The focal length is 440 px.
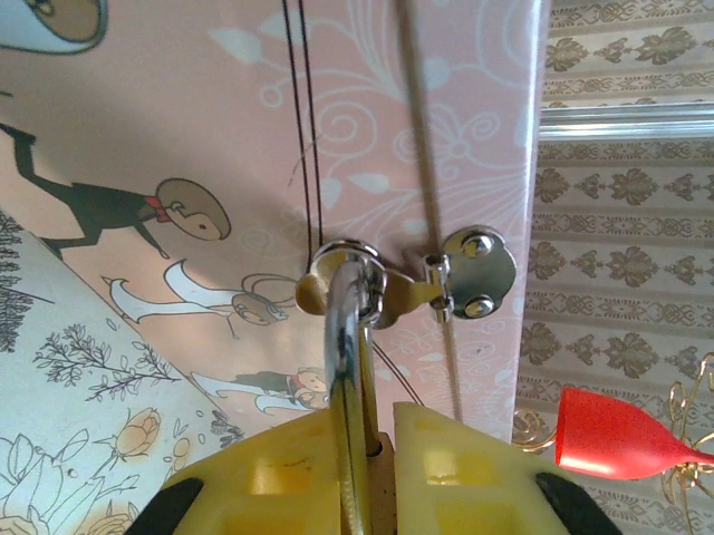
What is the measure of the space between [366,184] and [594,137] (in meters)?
0.83

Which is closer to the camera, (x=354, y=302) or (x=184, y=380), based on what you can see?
(x=354, y=302)

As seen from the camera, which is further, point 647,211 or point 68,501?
point 647,211

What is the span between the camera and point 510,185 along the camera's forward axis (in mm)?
69

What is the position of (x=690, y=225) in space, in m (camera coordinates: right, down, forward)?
(0.514, -0.066, 0.671)

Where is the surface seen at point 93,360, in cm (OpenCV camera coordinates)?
(-8.5, 2.9, 13.7)

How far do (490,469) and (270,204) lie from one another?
0.192 feet

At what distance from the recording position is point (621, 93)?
71.0 cm

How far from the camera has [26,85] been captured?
0.230 ft

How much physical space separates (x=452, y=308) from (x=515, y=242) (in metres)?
0.02

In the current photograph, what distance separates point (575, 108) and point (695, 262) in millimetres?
321

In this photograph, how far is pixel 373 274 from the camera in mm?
80

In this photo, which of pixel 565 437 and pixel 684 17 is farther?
pixel 684 17

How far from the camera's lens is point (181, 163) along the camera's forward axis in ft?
0.26

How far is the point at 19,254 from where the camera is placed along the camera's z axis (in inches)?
4.49

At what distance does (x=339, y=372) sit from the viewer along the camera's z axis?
0.219 feet

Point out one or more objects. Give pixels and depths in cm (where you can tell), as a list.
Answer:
- padlock (346,368): 6.7 cm
- tin (222,113)

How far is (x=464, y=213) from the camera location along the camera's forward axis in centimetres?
7.4
